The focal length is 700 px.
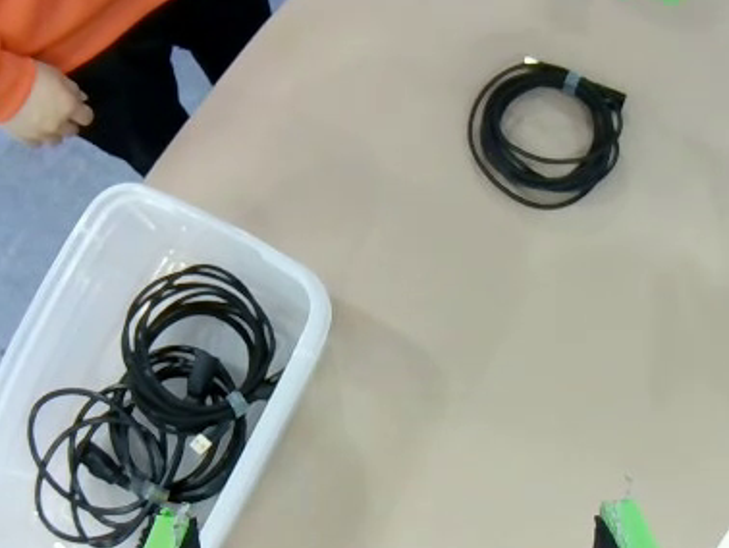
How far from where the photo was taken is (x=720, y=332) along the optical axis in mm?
525

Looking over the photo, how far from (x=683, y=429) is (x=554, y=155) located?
25.5cm

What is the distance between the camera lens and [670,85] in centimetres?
58.5

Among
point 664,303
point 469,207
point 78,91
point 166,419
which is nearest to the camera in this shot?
point 166,419

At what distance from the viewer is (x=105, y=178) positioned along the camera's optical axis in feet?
5.57

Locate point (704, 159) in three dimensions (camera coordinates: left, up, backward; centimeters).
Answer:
(-29.8, 10.7, -56.3)

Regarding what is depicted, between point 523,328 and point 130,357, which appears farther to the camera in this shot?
point 523,328

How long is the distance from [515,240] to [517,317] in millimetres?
65

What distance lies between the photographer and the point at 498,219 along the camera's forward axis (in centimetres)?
57.8

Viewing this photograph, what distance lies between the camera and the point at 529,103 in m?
0.60

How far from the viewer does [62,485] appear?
0.56m

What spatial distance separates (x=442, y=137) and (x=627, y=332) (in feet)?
0.75

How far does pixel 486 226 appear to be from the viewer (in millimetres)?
578

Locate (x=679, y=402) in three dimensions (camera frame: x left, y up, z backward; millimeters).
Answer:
(-254, -100, -517)

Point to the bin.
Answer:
(305, 301)

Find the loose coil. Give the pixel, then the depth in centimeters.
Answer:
(485, 137), 58.3 centimeters

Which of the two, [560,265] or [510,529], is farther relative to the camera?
[560,265]

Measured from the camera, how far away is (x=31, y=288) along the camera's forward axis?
1663 mm

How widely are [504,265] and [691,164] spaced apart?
0.634ft
